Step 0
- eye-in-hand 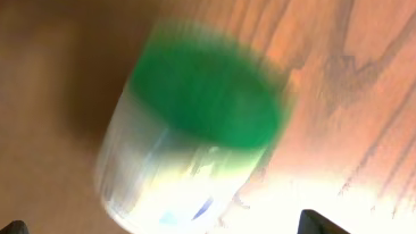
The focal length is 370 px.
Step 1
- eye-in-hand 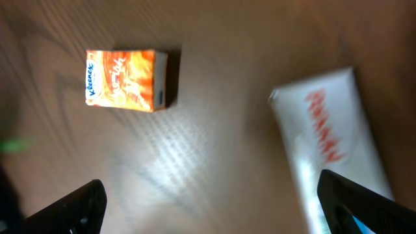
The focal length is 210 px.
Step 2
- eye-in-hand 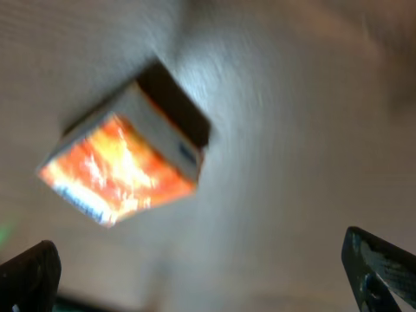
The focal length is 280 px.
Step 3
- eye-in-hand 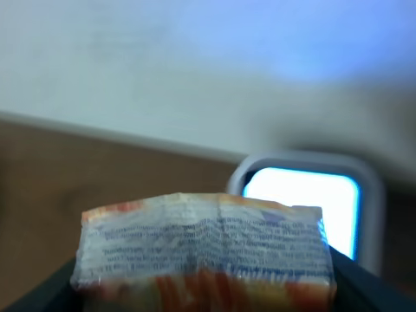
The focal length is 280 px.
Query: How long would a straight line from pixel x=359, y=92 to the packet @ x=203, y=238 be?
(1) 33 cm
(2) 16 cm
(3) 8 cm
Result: (2) 16 cm
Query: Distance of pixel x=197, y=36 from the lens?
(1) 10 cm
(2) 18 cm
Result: (2) 18 cm
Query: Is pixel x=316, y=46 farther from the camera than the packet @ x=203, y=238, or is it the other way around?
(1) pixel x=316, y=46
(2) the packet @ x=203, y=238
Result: (1) pixel x=316, y=46
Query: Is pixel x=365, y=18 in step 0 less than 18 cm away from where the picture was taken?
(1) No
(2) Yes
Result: (1) No
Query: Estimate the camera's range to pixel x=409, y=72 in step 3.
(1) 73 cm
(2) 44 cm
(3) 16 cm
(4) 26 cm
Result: (3) 16 cm
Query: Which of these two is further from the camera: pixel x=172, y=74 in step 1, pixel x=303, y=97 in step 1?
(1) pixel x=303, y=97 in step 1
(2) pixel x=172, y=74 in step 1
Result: (2) pixel x=172, y=74 in step 1
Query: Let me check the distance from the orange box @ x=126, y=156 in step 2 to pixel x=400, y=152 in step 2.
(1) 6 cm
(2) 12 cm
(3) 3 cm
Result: (2) 12 cm
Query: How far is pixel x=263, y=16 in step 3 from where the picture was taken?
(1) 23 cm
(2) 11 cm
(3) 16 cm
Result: (3) 16 cm
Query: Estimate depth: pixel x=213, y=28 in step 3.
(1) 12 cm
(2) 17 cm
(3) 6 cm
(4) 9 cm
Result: (2) 17 cm
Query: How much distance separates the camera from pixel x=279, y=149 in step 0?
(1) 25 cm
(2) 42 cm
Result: (1) 25 cm
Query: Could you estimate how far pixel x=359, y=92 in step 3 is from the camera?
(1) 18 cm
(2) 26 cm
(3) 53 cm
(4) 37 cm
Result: (1) 18 cm
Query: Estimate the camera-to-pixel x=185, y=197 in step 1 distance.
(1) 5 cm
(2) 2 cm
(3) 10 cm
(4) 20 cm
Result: (4) 20 cm
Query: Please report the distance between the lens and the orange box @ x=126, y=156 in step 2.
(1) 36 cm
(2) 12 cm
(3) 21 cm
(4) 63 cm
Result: (2) 12 cm
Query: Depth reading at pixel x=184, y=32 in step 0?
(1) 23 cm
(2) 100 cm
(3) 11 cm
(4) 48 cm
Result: (1) 23 cm
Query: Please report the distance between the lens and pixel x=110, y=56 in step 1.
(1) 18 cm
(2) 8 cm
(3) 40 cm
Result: (1) 18 cm
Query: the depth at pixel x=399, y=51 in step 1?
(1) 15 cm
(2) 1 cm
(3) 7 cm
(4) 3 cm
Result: (1) 15 cm
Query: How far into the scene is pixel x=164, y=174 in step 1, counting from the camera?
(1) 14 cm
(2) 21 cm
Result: (2) 21 cm
